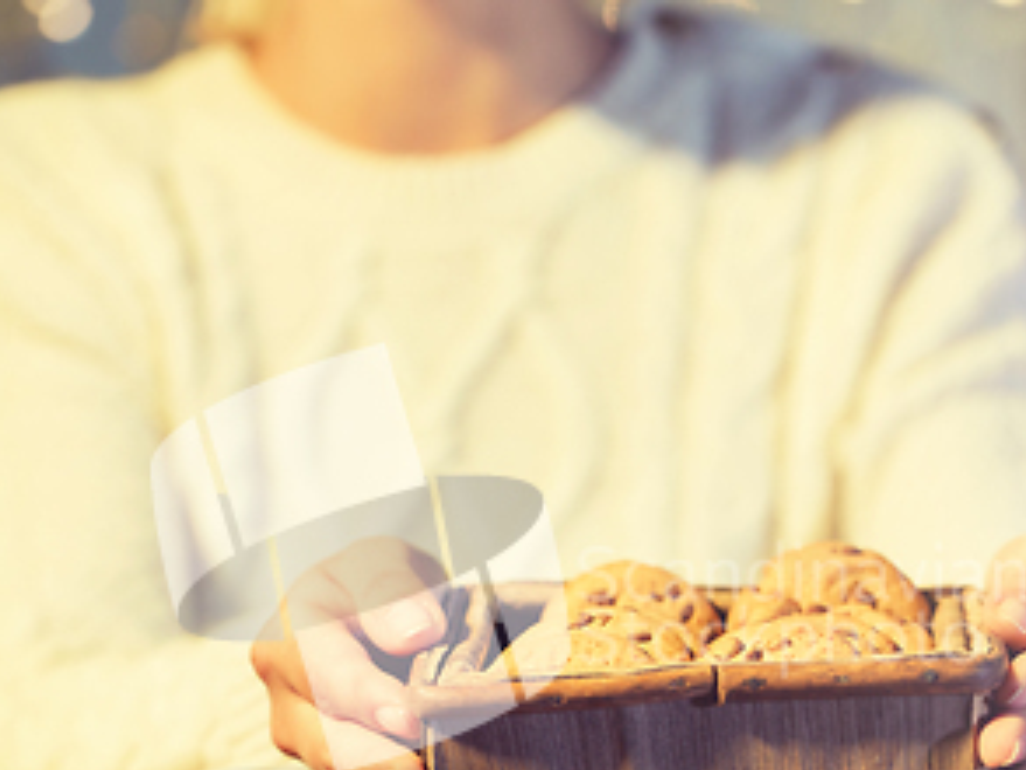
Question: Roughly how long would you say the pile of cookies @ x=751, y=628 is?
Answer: About 174 mm.

